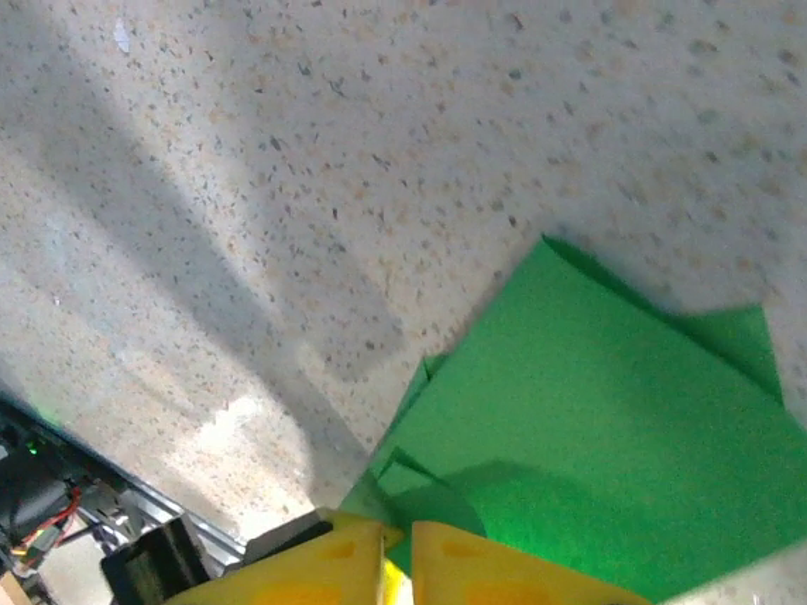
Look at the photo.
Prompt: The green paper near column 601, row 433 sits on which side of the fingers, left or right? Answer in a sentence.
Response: I'm going with right.

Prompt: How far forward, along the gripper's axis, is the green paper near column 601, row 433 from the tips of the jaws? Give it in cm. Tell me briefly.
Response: Something like 6.1 cm.

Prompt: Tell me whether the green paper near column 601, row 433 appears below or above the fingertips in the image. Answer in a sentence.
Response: The green paper near column 601, row 433 appears above the fingertips in the image.

